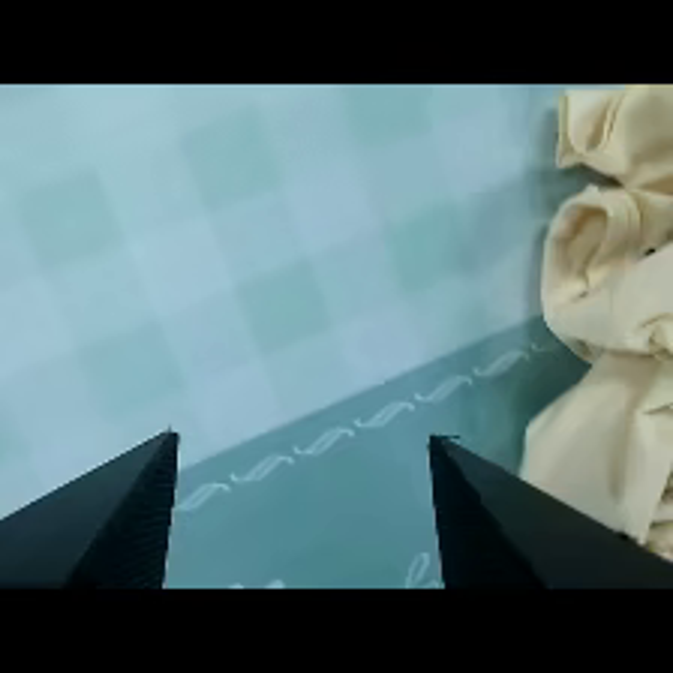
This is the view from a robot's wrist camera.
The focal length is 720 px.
the surface at <130, 413> depth value: 13.8 inches
the surface at <61, 325> observed depth: 13.3 inches
more distant of the surface at <491, 449> / the surface at <190, 241>: the surface at <491, 449>
the surface at <545, 151> depth: 14.5 inches
the surface at <175, 106> distance to camera: 13.1 inches
